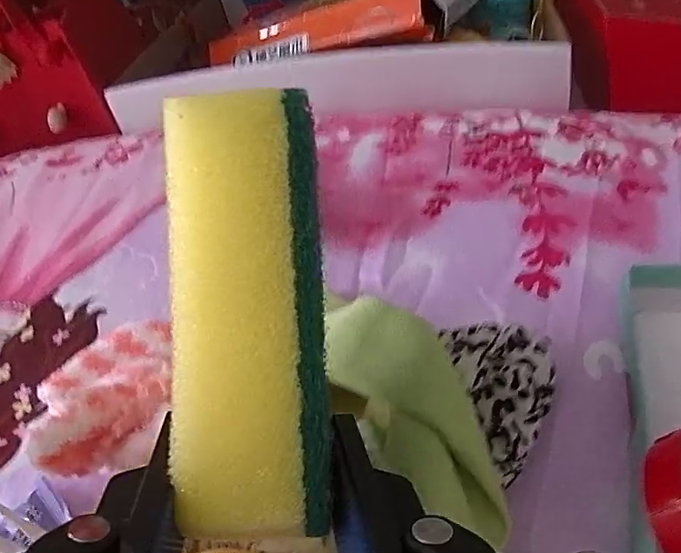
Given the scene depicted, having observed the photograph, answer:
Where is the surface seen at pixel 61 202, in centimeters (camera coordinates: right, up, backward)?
(-21.9, 6.0, -38.6)

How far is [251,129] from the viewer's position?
9.6cm

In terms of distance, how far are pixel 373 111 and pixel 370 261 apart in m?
0.178

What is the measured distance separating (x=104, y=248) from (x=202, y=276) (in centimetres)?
27.3

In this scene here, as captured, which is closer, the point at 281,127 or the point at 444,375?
the point at 281,127

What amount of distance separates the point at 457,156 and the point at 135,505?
0.305 meters

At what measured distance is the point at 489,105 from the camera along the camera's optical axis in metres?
0.395

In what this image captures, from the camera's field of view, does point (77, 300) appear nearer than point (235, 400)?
No

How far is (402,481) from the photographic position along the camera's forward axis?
96mm

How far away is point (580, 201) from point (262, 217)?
0.252 meters

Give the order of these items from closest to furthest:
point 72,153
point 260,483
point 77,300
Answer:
point 260,483 → point 77,300 → point 72,153

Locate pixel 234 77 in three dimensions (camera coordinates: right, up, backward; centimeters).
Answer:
(-8.4, 16.7, -42.4)

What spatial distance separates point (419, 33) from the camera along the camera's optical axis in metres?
0.383

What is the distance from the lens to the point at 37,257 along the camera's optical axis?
344mm

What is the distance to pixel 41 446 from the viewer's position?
0.559 ft

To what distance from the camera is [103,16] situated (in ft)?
1.496

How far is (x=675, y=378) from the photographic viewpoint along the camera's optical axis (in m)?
0.205

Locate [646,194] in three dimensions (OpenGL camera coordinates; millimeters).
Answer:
(186, 49, -287)

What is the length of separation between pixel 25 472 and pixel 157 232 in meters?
0.175

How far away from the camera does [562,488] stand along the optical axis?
0.611 feet

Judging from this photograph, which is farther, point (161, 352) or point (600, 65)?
point (600, 65)

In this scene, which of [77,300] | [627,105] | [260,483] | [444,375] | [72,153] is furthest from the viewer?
[72,153]

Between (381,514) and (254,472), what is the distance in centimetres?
2.3
